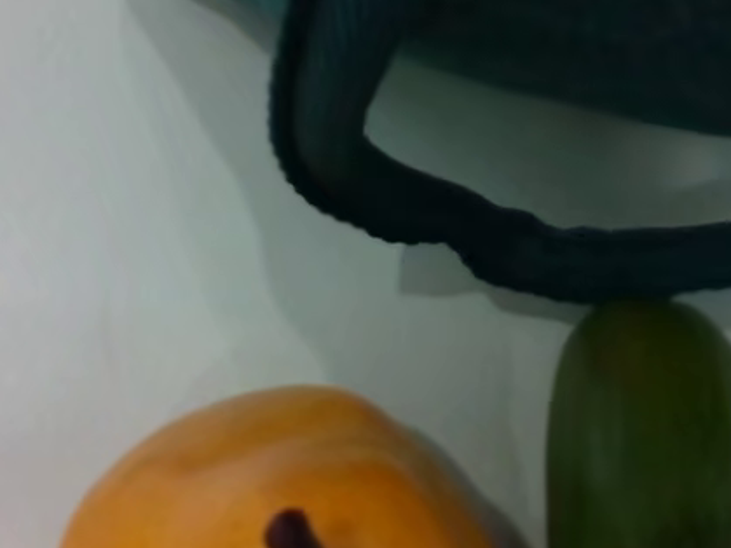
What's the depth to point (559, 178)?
235 mm
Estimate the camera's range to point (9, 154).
244 mm
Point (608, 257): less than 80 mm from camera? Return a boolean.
False
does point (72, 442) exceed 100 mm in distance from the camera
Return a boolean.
True
